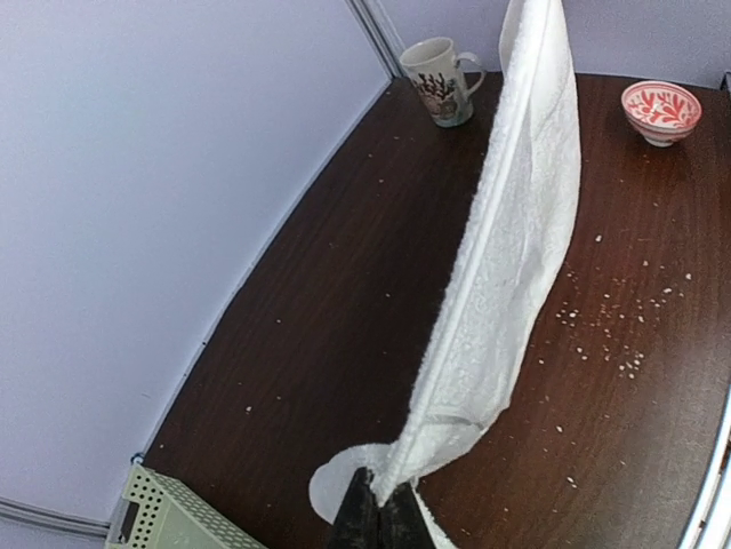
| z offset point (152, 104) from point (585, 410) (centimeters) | 16.5 |
